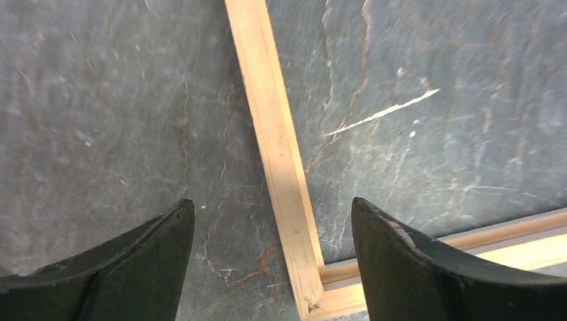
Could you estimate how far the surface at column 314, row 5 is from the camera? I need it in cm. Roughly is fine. Approximately 18cm.
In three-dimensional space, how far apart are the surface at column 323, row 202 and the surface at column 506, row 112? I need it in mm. Roughly 116mm in a straight line.
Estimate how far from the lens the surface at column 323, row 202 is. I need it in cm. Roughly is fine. It's 18cm away.
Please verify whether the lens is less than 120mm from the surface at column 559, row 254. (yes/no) No
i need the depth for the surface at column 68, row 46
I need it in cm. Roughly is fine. It's 17cm away.
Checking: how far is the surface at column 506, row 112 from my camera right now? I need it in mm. Somewhere near 186mm.
